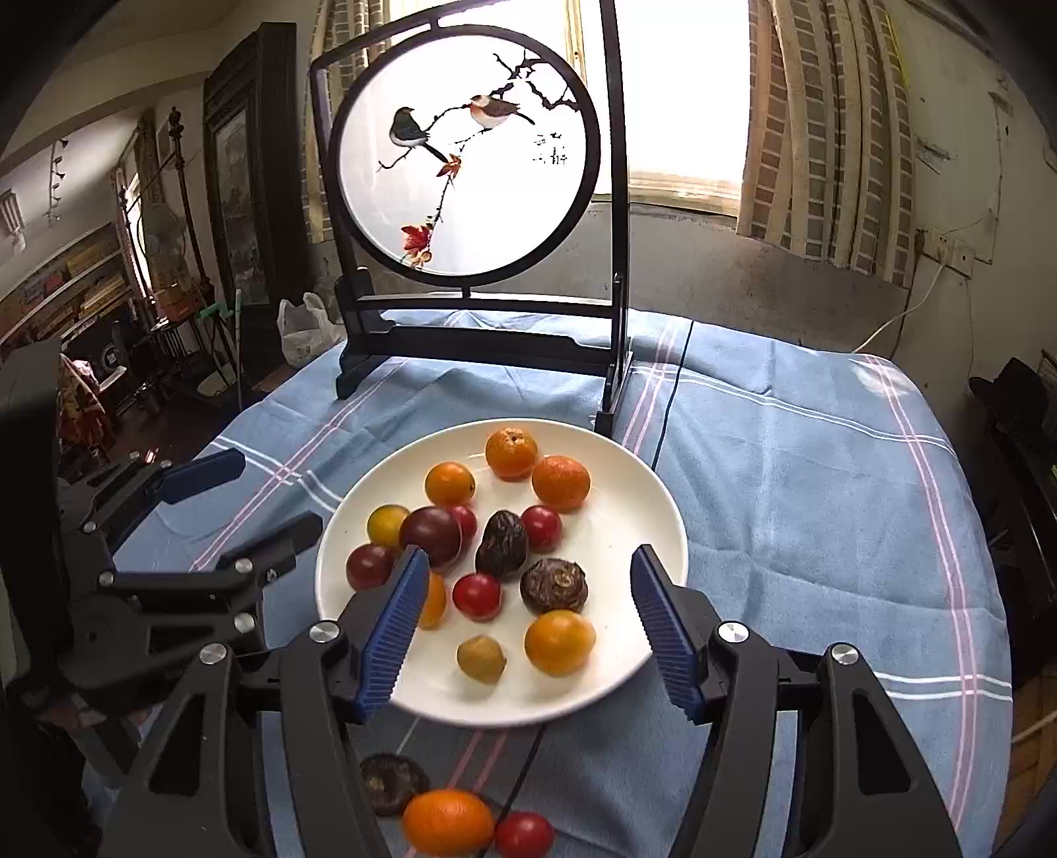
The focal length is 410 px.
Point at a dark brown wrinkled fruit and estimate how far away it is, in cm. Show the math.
Position in the image: (503, 545)
Opposite edges: (492, 576), (518, 515)
Span in pixels = √((518 - 492)² + (576 - 515)²) = 66 px
Real span ≈ 4.3 cm
Depth = focal length · real span / span in pixels = 410 · 4.3 / 66 = 26.7 cm
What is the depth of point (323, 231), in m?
0.956
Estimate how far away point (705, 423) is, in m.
0.395
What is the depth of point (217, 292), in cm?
148.3
